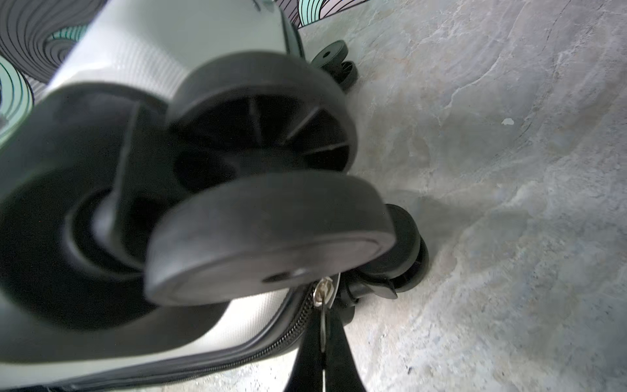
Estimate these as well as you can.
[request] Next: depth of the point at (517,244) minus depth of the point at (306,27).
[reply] around -30.4 centimeters
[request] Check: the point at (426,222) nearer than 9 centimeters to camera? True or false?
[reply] false
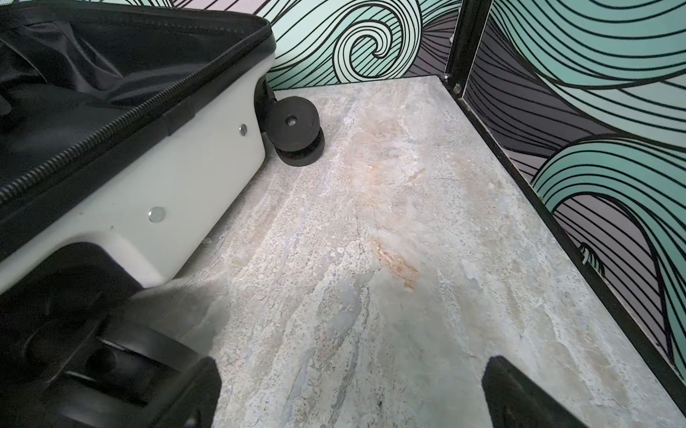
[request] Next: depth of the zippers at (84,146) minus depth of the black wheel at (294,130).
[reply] around -14.4 centimeters
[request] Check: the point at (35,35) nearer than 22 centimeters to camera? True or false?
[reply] false
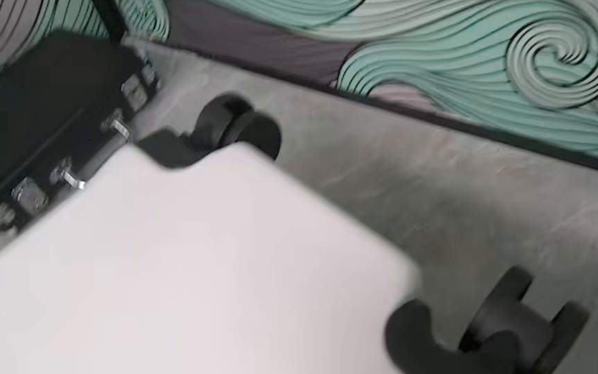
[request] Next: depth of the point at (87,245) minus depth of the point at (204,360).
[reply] around 6.1 centimeters
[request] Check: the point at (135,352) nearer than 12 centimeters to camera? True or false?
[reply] false
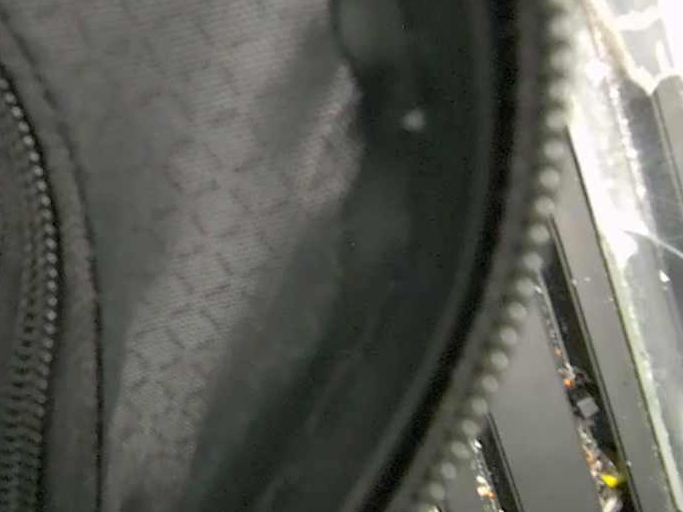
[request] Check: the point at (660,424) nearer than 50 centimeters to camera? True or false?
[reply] true
